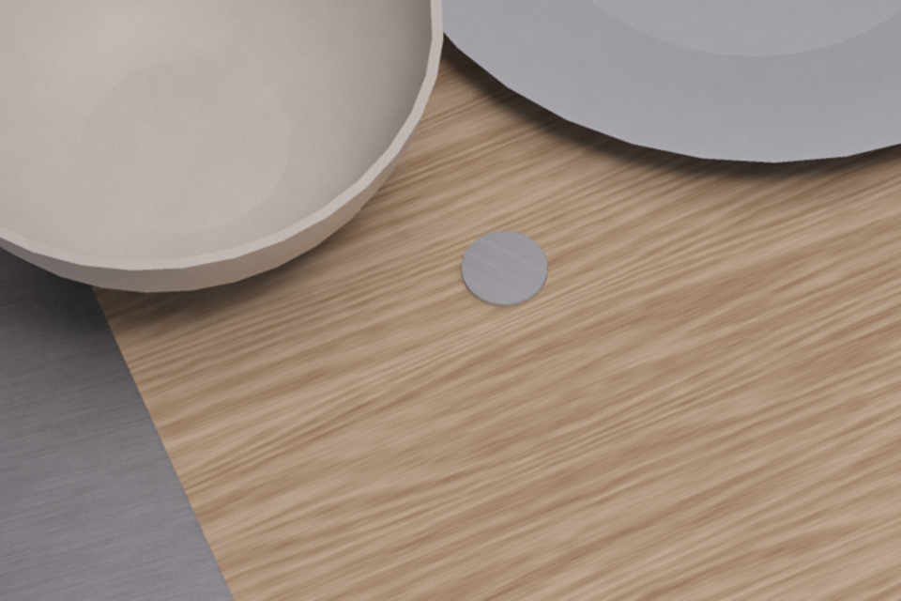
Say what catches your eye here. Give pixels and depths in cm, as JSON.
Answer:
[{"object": "coin", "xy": [504, 269], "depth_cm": 72.3}]

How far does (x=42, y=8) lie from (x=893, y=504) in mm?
290

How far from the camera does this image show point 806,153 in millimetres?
718

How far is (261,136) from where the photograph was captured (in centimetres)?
74.7

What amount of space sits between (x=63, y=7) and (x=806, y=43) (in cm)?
22.5

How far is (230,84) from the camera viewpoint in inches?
29.79

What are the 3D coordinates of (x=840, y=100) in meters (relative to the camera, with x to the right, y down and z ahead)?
(0.115, -0.059, 0.738)

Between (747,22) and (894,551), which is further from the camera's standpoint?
(747,22)

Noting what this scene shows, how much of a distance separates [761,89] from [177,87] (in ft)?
0.575

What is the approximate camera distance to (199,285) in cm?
67.7

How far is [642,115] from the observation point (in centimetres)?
73.1

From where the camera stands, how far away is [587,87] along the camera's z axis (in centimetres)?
73.8

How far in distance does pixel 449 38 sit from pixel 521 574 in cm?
18.1

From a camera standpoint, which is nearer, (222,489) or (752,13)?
(222,489)

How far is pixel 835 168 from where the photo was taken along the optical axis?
0.741 metres

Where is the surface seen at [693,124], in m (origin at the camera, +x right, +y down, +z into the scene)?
(0.071, -0.051, 0.730)

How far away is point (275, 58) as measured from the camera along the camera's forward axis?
0.759 m
